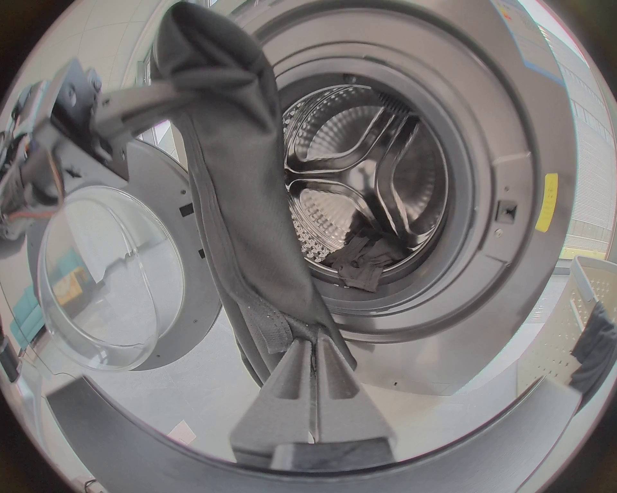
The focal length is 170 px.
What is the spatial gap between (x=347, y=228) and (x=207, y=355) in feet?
2.260

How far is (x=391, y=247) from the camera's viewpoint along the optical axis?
0.299m

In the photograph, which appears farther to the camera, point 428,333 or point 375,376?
point 375,376

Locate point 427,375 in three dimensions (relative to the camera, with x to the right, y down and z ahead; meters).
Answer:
(0.233, 0.255, 0.232)

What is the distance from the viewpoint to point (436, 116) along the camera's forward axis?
0.304ft

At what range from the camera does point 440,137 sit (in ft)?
0.329

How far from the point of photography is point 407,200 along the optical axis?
38.3 centimetres

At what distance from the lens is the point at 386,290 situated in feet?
0.741

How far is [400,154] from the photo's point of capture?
1.104ft

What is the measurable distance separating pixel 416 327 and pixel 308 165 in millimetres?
471

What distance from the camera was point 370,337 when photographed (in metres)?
0.253

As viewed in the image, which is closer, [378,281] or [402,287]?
[402,287]

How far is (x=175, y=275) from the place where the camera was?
0.235 m

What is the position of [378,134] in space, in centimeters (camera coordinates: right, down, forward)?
(16.4, -26.6, 33.5)

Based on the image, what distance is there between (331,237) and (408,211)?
0.243m

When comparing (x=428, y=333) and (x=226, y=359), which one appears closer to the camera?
(x=428, y=333)

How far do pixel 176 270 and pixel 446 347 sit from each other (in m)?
0.451
